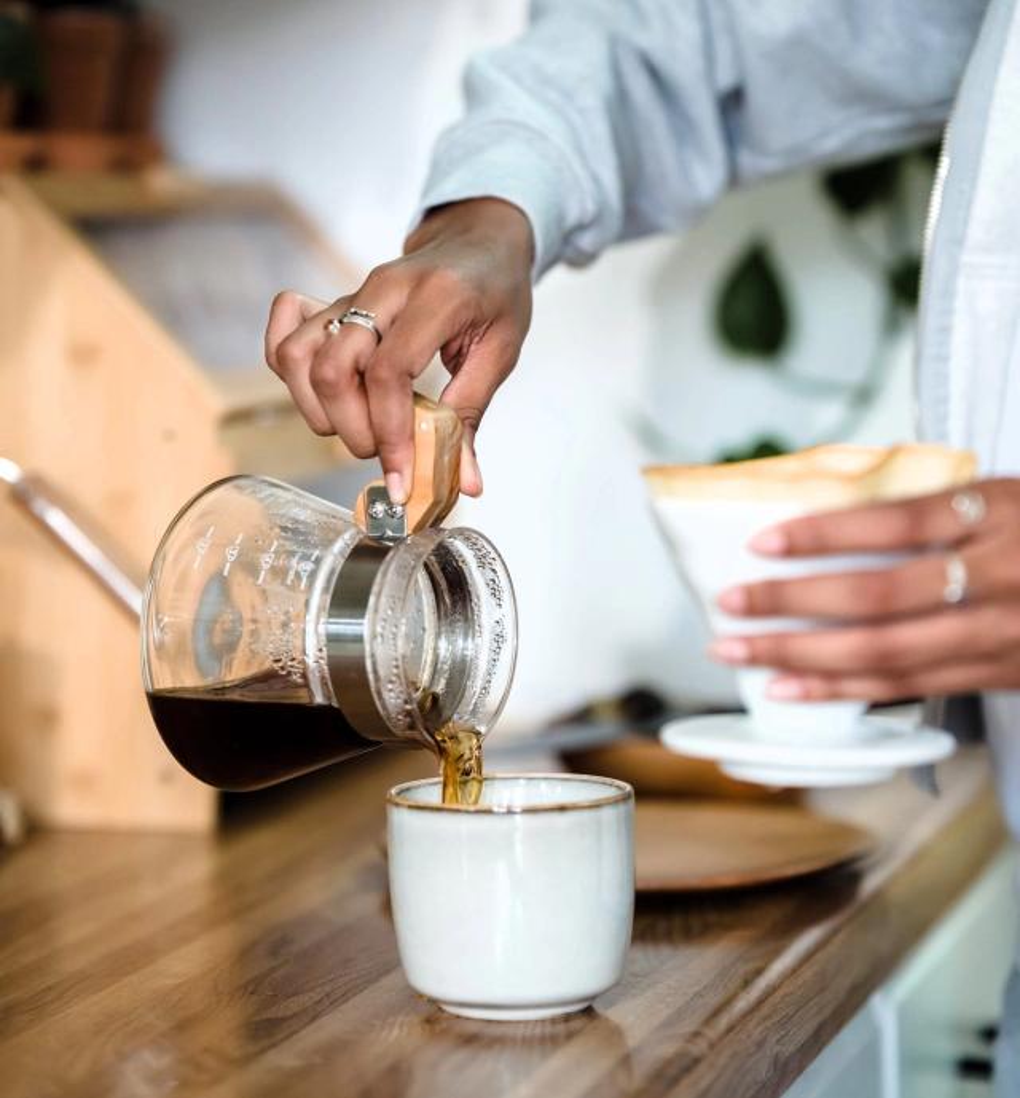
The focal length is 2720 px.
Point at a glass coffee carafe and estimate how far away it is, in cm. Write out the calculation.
Pixel: (317, 633)
Edges: (142, 639), (515, 623)
Size in pixels = √((515 - 142)² + (639 - 623)²) = 373 px
Real size ≈ 14.1 cm
Depth = focal length × real size / size in pixels = 2720 × 14.1 / 373 = 102.8 cm
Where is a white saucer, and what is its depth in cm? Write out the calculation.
Pixel: (807, 760)
Edges: (663, 741), (950, 754)
Size in pixels = √((950 - 663)² + (754 - 741)²) = 287 px
Real size ≈ 9.5 cm
Depth = focal length × real size / size in pixels = 2720 × 9.5 / 287 = 90.0 cm
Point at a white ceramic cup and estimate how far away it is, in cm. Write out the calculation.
Pixel: (513, 893)
Edges: (399, 944), (631, 839)
Size in pixels = √((631 - 399)² + (944 - 839)²) = 255 px
Real size ≈ 9.5 cm
Depth = focal length × real size / size in pixels = 2720 × 9.5 / 255 = 101.3 cm
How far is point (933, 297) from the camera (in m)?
1.15
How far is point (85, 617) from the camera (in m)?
1.45
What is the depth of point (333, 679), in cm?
99.9
